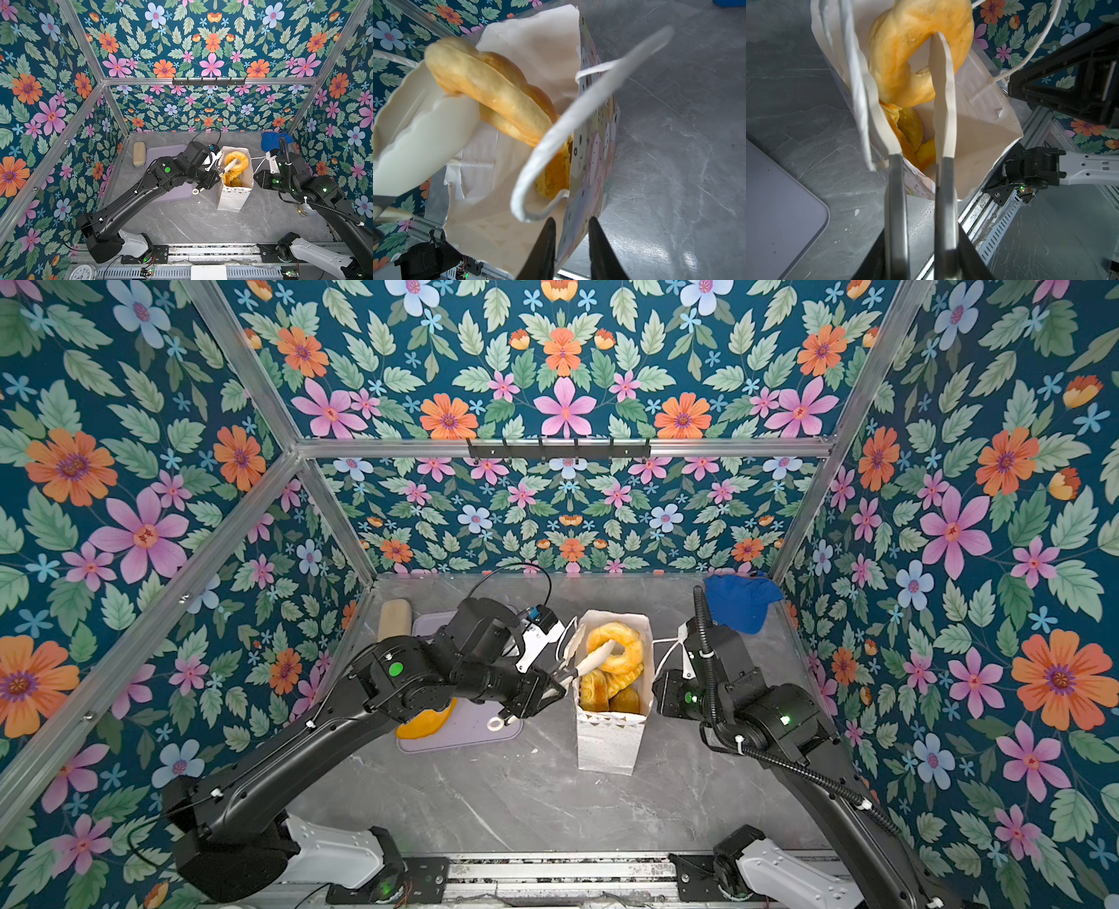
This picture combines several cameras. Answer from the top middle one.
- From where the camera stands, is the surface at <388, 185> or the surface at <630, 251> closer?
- Closer: the surface at <388, 185>
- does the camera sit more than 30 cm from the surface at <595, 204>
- Nope.
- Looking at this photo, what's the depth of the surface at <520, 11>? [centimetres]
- Approximately 58.6 cm.
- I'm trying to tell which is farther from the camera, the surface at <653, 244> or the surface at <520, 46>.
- Probably the surface at <653, 244>.
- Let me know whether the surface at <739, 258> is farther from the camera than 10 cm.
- Yep.
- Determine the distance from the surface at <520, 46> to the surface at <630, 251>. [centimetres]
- Straight line: 38.3 cm.
